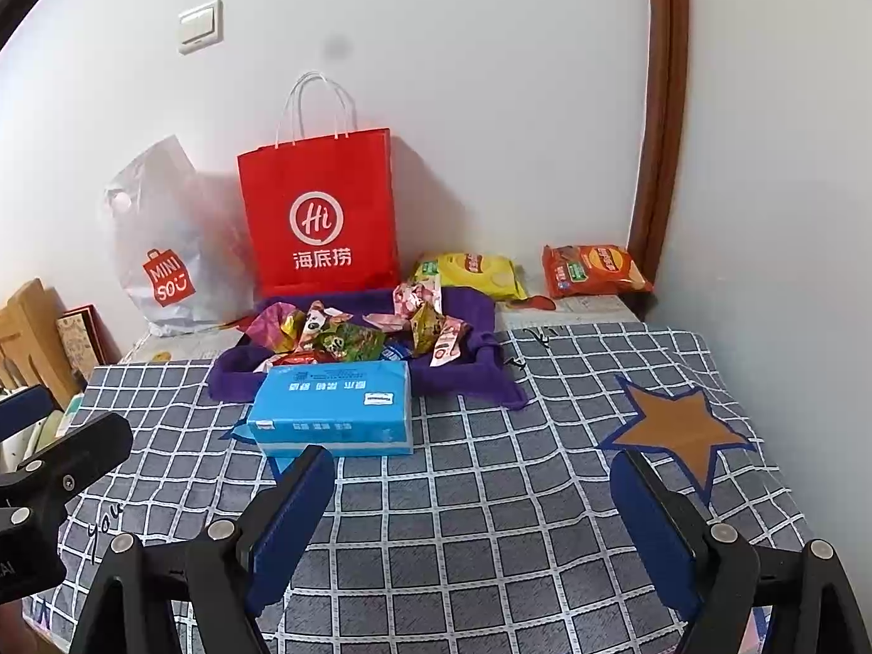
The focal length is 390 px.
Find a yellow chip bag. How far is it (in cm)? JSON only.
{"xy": [491, 274], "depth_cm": 62.7}
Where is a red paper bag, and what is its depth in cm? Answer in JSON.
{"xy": [320, 212], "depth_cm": 51.4}
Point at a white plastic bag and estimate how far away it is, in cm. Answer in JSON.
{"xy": [177, 229], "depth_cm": 43.2}
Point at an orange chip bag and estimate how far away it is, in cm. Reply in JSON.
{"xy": [575, 269], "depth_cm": 65.2}
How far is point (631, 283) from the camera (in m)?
0.653
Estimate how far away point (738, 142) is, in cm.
41.5
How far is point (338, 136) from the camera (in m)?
0.458
